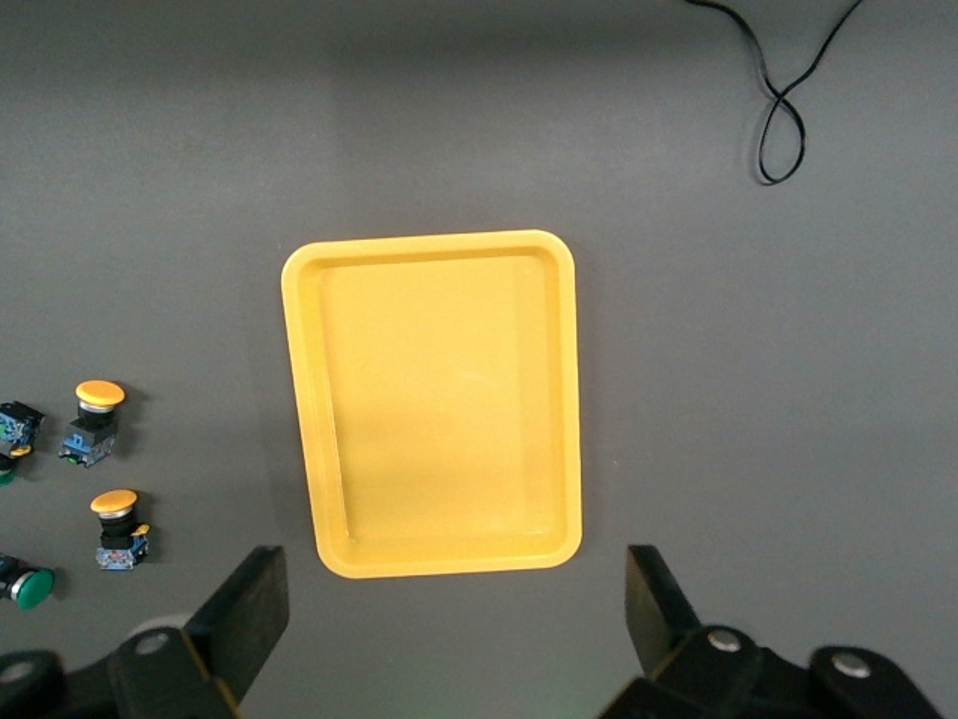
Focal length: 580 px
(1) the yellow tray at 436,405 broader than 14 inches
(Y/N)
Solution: N.
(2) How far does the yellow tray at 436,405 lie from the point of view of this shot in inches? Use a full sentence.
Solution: The depth at the yellow tray at 436,405 is 22.8 inches.
